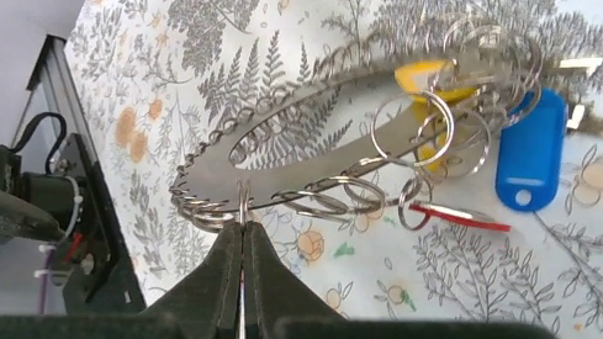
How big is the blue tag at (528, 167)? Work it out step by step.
Real span ≈ 4.1 cm
Endpoints: (522, 211), (537, 105)
Apparent span = √((537 - 522)² + (211 - 105)²) = 107 px
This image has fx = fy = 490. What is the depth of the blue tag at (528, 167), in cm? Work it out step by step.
Depth = focal length × real span / apparent span = 490 × 4.1 / 107 = 18.8 cm
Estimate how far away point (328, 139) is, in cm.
26.9
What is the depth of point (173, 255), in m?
0.364
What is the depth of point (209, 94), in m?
0.367
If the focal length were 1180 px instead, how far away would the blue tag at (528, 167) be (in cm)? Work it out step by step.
Depth = focal length × real span / apparent span = 1180 × 4.1 / 107 = 45.2 cm
